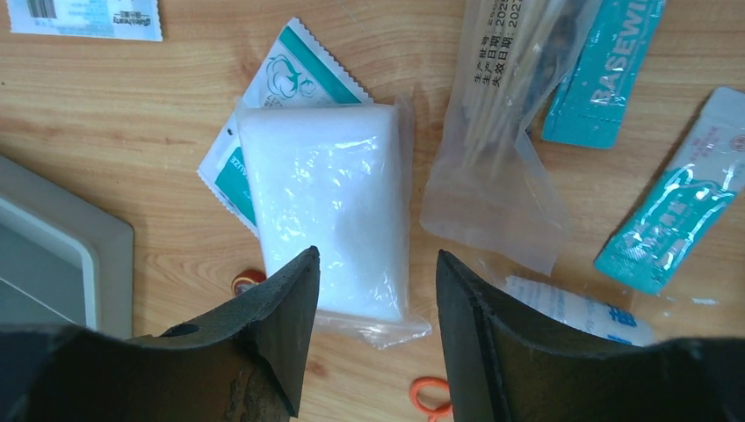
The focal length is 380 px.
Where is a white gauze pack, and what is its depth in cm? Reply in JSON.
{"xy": [327, 156], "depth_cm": 14.7}
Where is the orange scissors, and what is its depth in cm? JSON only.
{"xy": [428, 381], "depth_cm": 20.7}
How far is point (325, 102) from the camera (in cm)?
16.4
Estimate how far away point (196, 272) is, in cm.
23.9
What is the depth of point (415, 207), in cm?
17.2
